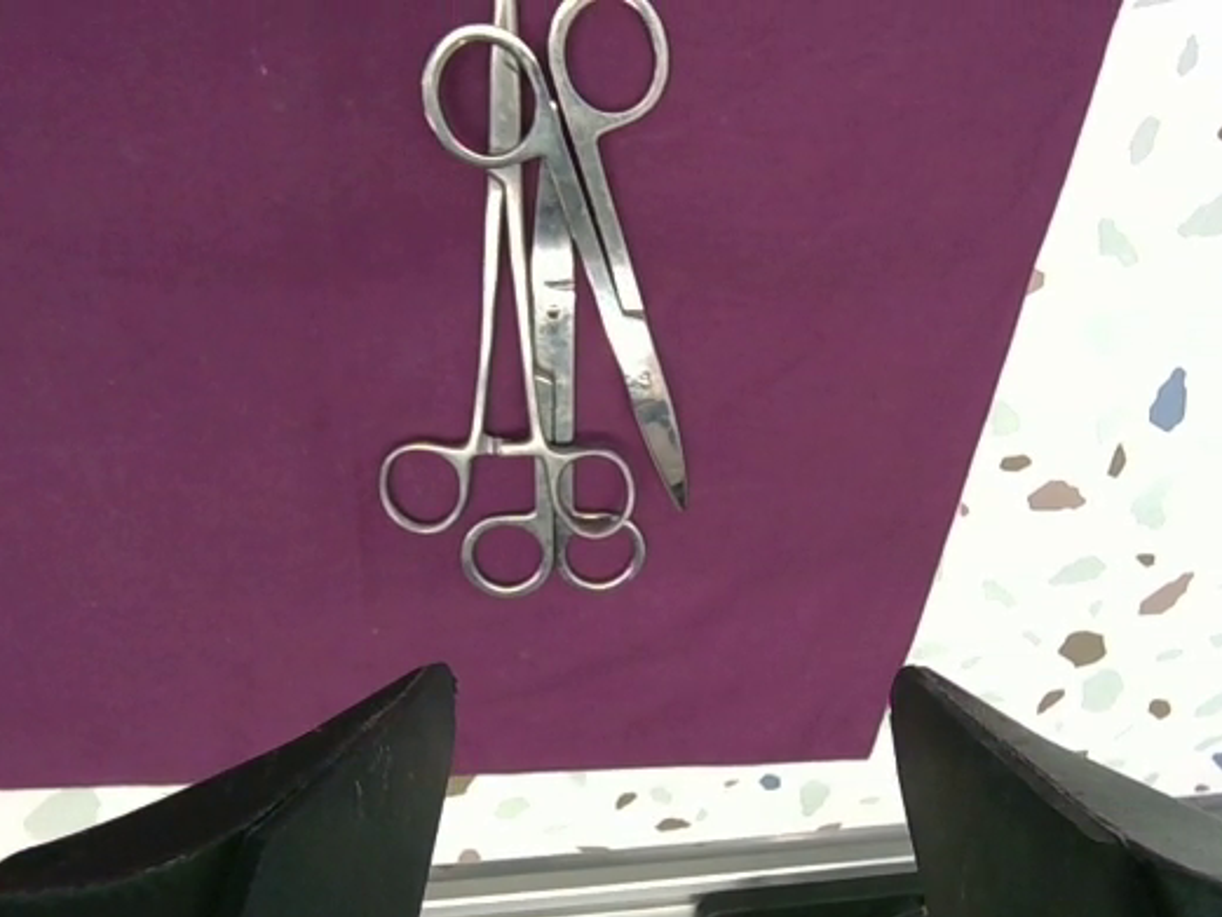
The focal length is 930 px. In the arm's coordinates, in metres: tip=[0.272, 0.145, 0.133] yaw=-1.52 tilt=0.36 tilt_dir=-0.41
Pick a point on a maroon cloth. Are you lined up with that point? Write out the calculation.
Maroon cloth: at (200, 223)
Spot straight below the gripper: (602, 406)
Offset right in the image ~ -0.091 m
Offset up in the image ~ 0.053 m
Image right, in the arm's axes = (cos(yaw), sin(yaw)) = (cos(-1.52), sin(-1.52)) = (0.051, -0.999)
Image up, in the arm's axes = (-sin(yaw), cos(yaw)) = (0.999, 0.051)
Move = offset right * image right + offset up * image up = -0.091 * (0.051, -0.999) + 0.053 * (0.999, 0.051) = (0.048, 0.094) m
Goal = tip + move = (0.272, 0.145) + (0.048, 0.094) = (0.320, 0.239) m
Length of the move = sqrt(0.048**2 + 0.094**2) = 0.106 m
Lined up (within 0.02 m)? 0.106 >= 0.02, so no
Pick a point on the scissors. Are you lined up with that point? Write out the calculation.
Scissors: at (580, 186)
Spot straight below the gripper: (602, 406)
Offset right in the image ~ -0.004 m
Offset up in the image ~ 0.057 m
Image right, in the arm's axes = (cos(yaw), sin(yaw)) = (cos(-1.52), sin(-1.52)) = (0.051, -0.999)
Image up, in the arm's axes = (-sin(yaw), cos(yaw)) = (0.999, 0.051)
Move = offset right * image right + offset up * image up = -0.004 * (0.051, -0.999) + 0.057 * (0.999, 0.051) = (0.057, 0.007) m
Goal = tip + move = (0.272, 0.145) + (0.057, 0.007) = (0.329, 0.152) m
Length of the move = sqrt(0.057**2 + 0.007**2) = 0.057 m
Lined up (within 0.02 m)? 0.057 >= 0.02, so no
